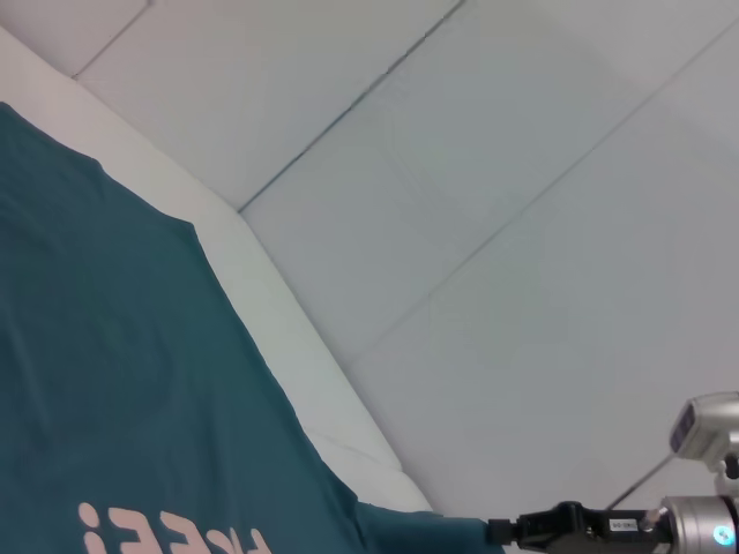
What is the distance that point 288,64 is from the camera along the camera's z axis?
1.101m

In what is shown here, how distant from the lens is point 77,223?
59.8 cm

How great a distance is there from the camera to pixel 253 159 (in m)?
1.197

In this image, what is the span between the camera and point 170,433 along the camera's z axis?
0.468m

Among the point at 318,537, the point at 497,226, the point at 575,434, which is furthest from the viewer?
the point at 497,226

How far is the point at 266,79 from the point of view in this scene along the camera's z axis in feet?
3.611

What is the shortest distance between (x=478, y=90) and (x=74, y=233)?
2.330ft

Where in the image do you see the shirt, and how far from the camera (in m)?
[103,380], 0.448 m

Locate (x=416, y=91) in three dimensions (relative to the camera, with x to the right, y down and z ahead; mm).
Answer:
(89, -312, 1154)

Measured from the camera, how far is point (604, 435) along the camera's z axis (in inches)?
33.53

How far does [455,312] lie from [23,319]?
0.669m

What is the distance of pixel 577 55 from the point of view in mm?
1028

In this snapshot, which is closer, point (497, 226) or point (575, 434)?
point (575, 434)

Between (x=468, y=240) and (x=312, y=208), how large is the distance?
0.294 m

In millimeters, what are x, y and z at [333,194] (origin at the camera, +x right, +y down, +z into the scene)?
(-48, -147, 1175)

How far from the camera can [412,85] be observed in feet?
3.808

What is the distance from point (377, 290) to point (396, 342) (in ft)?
0.305

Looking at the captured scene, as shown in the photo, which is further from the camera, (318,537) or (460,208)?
(460,208)
